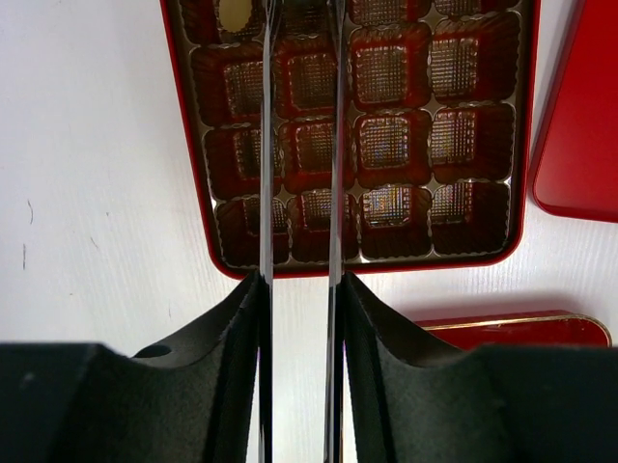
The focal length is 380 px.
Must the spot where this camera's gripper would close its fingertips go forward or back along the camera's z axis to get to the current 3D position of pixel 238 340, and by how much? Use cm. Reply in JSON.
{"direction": "back", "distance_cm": 6.2}

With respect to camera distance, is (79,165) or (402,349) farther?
(79,165)

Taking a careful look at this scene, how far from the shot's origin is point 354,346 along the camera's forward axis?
3.99 inches

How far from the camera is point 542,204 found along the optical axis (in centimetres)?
25.7

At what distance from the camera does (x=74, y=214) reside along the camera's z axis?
29.1cm

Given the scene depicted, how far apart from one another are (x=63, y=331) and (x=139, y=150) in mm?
182

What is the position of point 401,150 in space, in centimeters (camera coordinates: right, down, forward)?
(5.2, -4.7, 21.5)

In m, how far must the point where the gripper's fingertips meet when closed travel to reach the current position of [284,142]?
0.102

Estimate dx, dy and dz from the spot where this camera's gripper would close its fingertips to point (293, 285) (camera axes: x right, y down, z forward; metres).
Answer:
(-0.010, 0.022, 0.147)

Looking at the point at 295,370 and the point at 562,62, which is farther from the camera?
the point at 295,370

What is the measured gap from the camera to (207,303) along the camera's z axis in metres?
0.307

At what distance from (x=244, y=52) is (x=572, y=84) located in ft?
0.651

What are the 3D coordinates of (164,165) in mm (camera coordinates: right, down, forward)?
(-105, -49, 273)

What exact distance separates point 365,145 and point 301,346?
178 millimetres

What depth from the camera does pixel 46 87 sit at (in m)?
0.261

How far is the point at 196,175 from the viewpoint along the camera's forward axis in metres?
0.215

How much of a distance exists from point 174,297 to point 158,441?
0.275 m

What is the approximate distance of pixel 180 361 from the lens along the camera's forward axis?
0.065 meters

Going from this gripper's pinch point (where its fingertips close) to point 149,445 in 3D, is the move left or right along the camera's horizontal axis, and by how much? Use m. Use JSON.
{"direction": "left", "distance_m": 0.017}

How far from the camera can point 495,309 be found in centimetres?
28.9

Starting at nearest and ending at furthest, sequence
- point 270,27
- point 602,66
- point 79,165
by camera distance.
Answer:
point 270,27 → point 602,66 → point 79,165

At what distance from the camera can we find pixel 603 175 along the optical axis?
0.812 feet

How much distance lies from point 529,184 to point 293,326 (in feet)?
0.663

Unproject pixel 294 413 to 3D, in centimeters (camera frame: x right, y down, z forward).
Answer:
(-1.3, 16.1, 33.7)

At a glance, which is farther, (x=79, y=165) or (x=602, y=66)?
(x=79, y=165)

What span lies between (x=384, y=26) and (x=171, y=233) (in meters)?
0.204

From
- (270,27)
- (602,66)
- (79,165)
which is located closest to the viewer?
(270,27)
